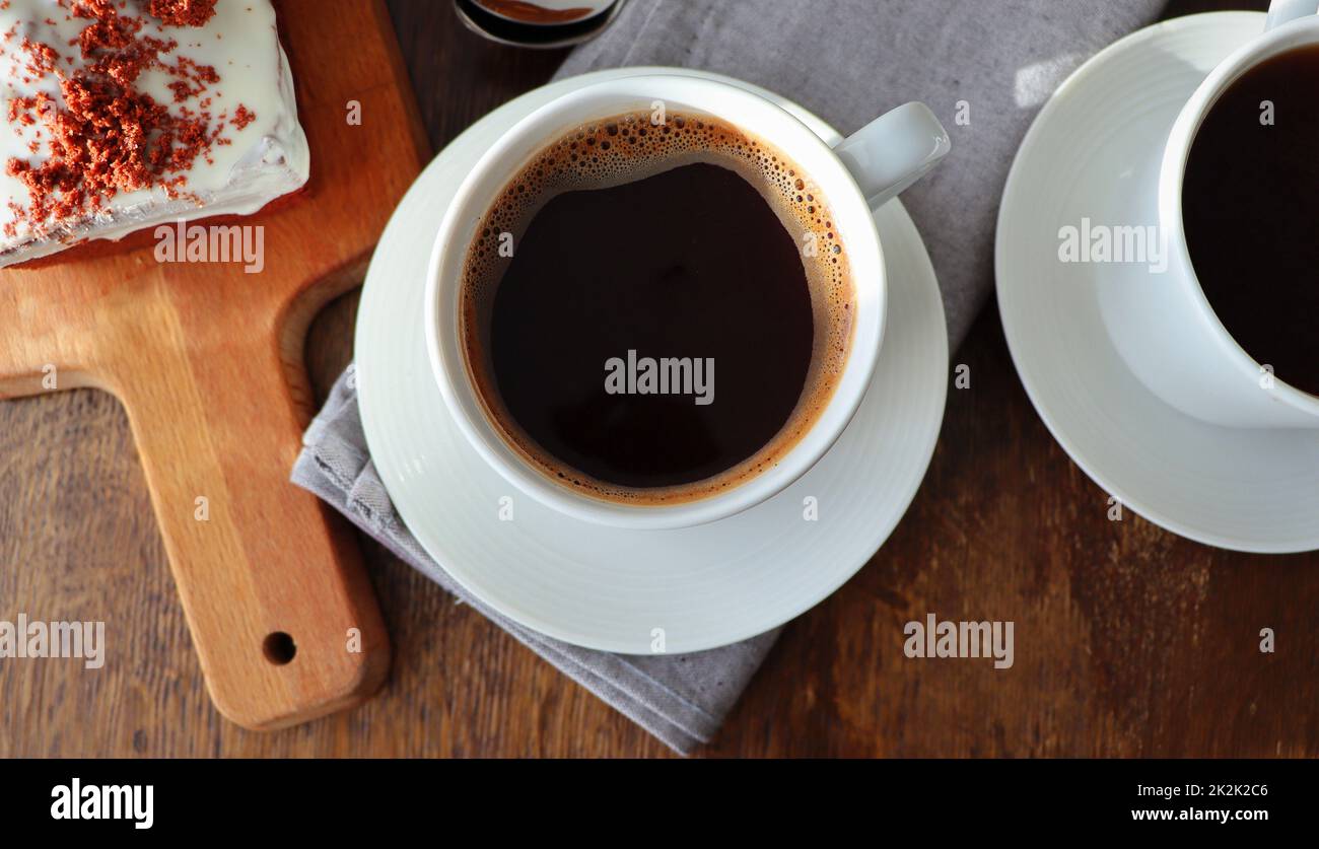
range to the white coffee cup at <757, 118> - 0.269 metres.
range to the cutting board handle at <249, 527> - 0.328 metres.
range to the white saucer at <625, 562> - 0.293 metres.
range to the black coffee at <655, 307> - 0.283 metres.
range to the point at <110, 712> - 0.347 metres.
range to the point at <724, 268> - 0.286 metres.
